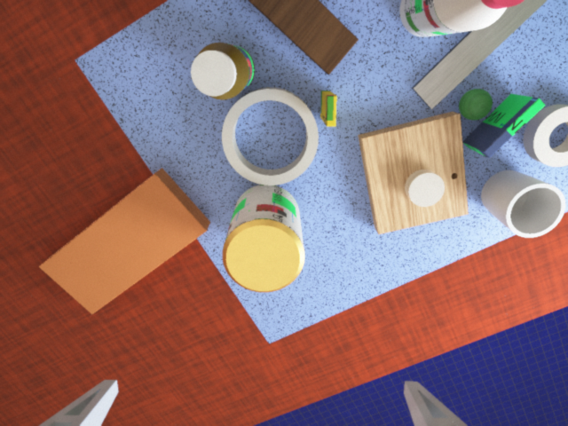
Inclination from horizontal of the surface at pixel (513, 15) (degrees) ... 0
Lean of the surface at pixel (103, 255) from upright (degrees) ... 90
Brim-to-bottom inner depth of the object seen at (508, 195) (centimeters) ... 5
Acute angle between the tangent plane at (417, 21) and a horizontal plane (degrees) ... 90
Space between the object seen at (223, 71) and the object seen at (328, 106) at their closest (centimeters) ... 7
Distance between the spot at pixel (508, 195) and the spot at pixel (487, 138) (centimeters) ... 6
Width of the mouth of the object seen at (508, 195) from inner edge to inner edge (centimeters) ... 5
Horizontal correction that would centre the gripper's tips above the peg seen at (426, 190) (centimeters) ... 16
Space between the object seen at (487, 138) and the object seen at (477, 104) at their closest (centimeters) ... 1
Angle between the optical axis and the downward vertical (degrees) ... 22
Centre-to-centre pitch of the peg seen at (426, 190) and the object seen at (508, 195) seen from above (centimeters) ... 10
